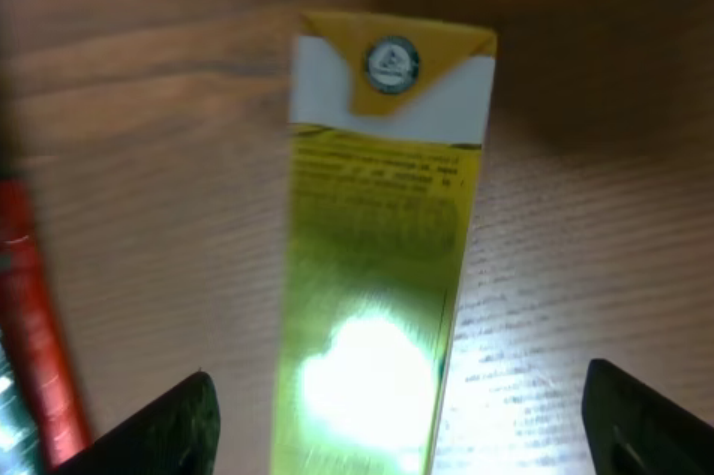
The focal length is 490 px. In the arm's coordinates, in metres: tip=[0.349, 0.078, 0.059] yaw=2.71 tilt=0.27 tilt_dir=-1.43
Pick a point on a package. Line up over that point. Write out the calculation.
Package: at (392, 74)
Going straight down, the gripper lands at: (398, 377)
Error right in the image ≈ -0.002 m
Error up in the image ≈ 0.064 m
Image right, in the arm's axes = (cos(yaw), sin(yaw)) = (cos(2.71), sin(2.71)) = (-0.908, 0.418)
Image up, in the arm's axes = (-sin(yaw), cos(yaw)) = (-0.418, -0.908)
Move = error right × image right + error up × image up = -0.002 × (-0.908, 0.418) + 0.064 × (-0.418, -0.908) = (-0.025, -0.059) m
New position = tip + move = (0.349, 0.078) + (-0.025, -0.059) = (0.324, 0.019) m
Length of the move = √((-0.025)² + (-0.059)²) = 0.064 m
Already lined up (within 0.02 m)? 0.064 ≥ 0.02, so no
